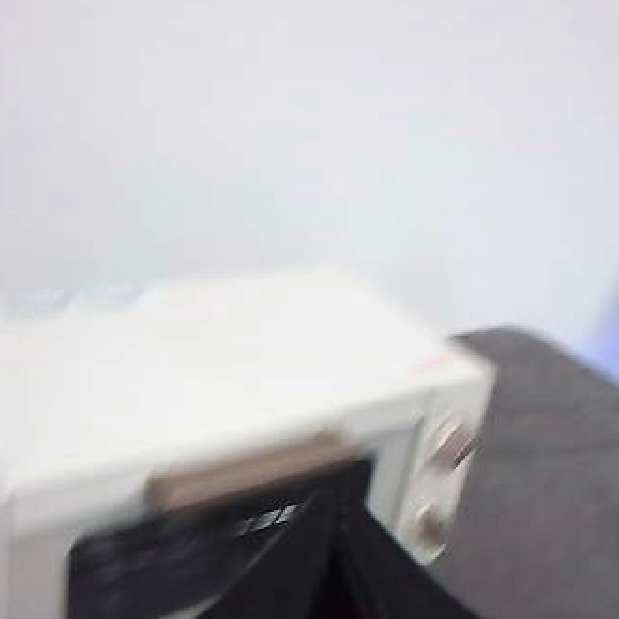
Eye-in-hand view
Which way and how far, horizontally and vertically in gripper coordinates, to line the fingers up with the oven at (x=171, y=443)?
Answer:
Left 92 millimetres, down 146 millimetres.
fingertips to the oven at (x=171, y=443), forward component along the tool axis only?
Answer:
324 millimetres.
